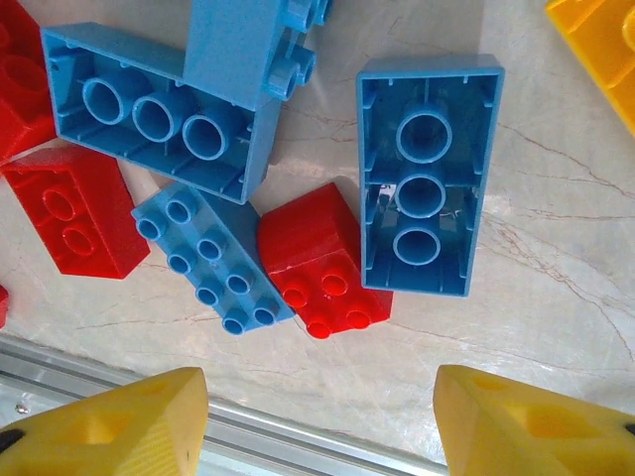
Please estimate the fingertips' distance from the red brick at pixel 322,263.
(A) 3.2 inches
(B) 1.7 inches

B

